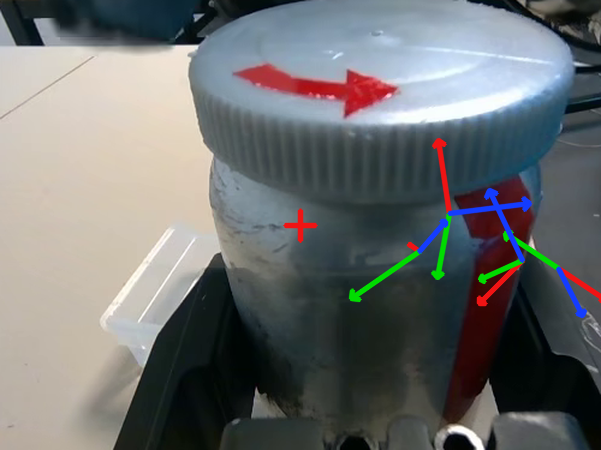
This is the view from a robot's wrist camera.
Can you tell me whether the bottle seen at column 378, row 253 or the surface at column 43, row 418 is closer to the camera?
bottle seen at column 378, row 253
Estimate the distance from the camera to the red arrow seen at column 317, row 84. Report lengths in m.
0.070
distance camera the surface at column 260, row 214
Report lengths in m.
0.077
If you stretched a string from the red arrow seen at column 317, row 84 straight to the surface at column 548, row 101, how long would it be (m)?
0.033
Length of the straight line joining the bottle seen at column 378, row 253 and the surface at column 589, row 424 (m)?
0.048
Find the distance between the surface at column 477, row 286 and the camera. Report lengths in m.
0.079
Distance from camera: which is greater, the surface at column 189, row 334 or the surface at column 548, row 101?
surface at column 189, row 334
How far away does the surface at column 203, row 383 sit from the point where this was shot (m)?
0.090
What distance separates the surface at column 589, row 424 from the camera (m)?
0.076
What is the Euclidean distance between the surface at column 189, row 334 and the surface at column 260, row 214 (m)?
0.034
